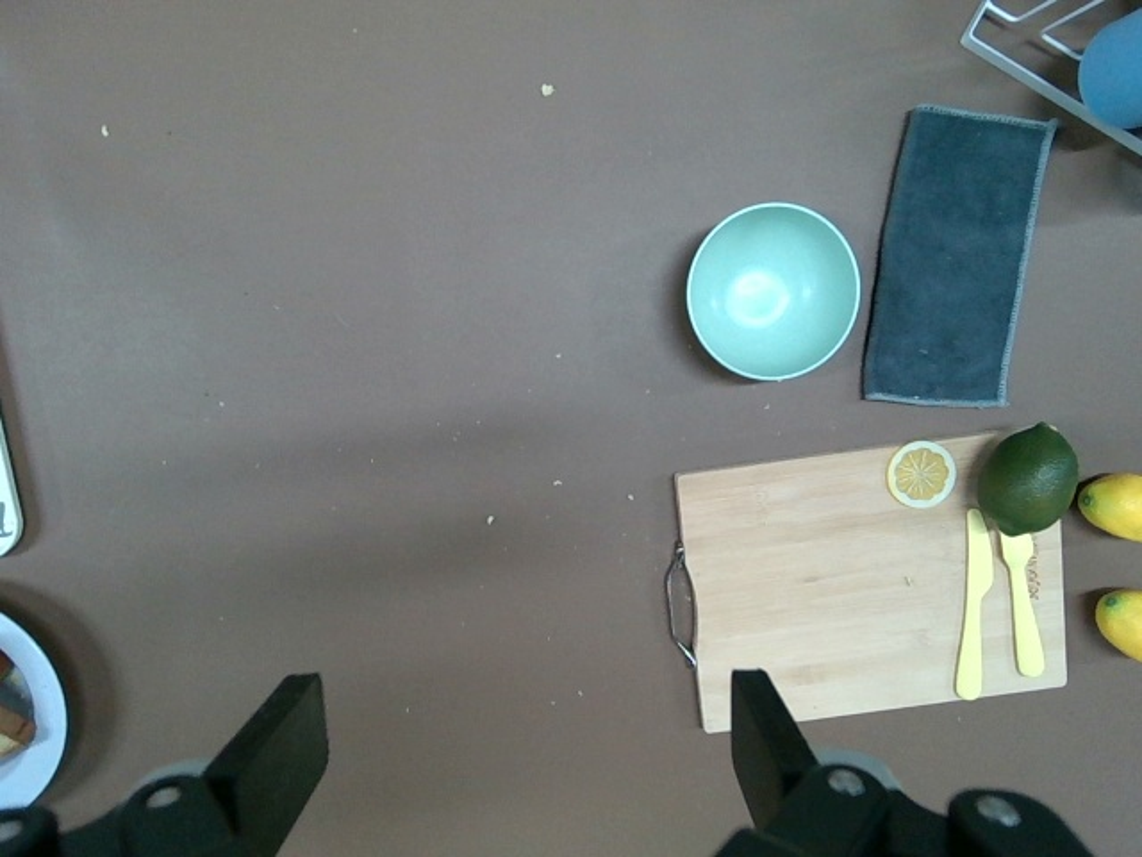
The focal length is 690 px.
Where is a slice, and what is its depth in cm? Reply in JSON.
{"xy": [921, 468], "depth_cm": 58.1}
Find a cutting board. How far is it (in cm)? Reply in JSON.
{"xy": [827, 584], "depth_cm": 59.6}
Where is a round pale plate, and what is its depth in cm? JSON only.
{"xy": [38, 682], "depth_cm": 58.3}
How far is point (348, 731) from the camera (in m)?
0.622
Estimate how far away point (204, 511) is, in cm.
59.5
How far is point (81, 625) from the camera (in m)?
0.608
